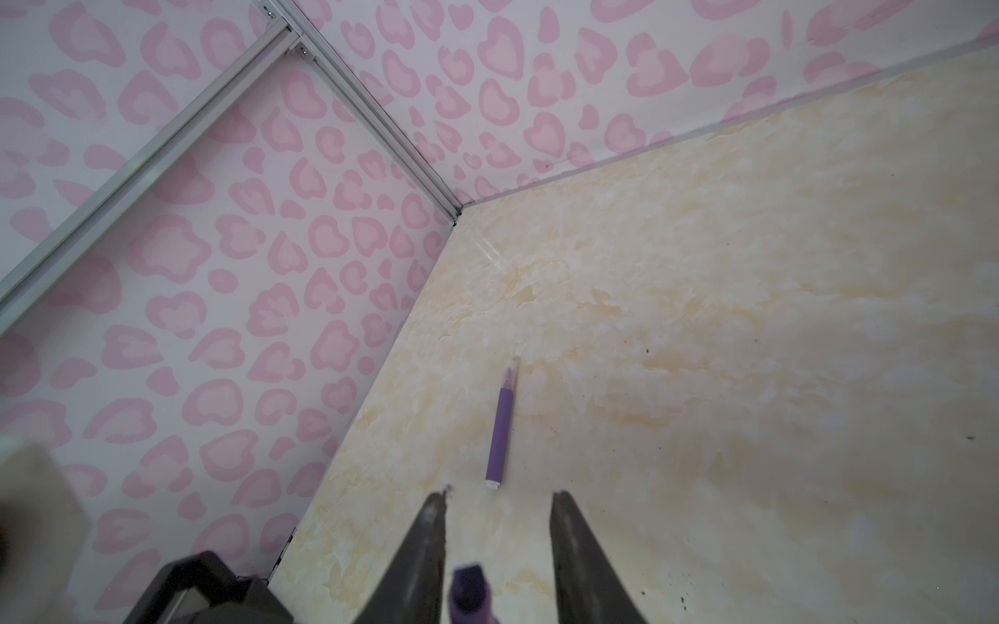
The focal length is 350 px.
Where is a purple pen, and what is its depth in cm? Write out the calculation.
Position in the image: (501, 427)
Opposite edges: (492, 488), (512, 358)
Size in the image = sqrt((512 - 492)^2 + (488 - 358)^2) = 132 px
Actual size ≈ 14.0 cm
Distance = focal length * actual size / size in the image = 350 * 14.0 / 132 = 37.1 cm
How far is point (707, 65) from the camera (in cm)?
41.0
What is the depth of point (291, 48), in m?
0.559
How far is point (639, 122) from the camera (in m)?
0.495
